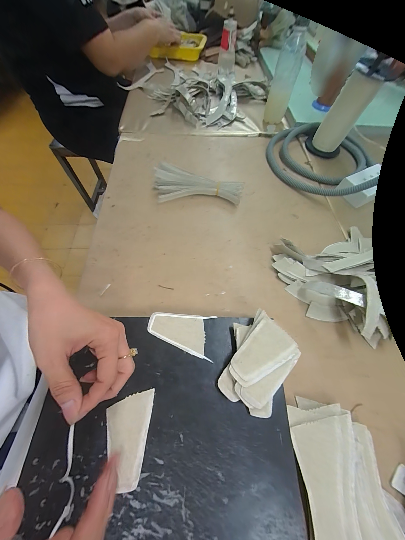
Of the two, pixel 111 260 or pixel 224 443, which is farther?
pixel 111 260

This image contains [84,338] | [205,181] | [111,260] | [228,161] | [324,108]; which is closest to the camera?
[84,338]

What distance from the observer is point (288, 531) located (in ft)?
0.636

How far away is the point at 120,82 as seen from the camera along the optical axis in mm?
614

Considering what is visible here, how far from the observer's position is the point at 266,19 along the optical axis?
0.654m

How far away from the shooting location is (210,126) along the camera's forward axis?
543 millimetres

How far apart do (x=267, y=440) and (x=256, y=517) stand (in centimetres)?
6.5

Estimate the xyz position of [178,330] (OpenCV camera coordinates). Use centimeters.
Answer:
(-3.5, 8.9, 27.7)

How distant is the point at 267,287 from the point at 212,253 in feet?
0.398

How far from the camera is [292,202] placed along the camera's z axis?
1.424 feet

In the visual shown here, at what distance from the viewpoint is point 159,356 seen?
0.262 meters

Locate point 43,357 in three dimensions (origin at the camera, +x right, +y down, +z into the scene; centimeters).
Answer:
(-13.9, 7.6, 16.3)

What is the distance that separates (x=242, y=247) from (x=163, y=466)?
343 millimetres

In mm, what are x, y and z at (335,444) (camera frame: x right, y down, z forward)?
(161, 210, 224)

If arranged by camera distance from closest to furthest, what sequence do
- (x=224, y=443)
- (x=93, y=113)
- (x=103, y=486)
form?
(x=103, y=486) → (x=224, y=443) → (x=93, y=113)

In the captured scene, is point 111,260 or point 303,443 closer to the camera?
point 303,443

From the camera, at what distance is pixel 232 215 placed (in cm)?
41.5

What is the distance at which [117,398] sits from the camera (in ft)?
0.775

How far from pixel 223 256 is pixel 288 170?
1.033 feet

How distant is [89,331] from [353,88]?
0.661 m

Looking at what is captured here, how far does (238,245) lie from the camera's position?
0.382m

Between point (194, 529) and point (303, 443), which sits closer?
point (194, 529)

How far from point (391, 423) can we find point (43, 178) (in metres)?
2.020
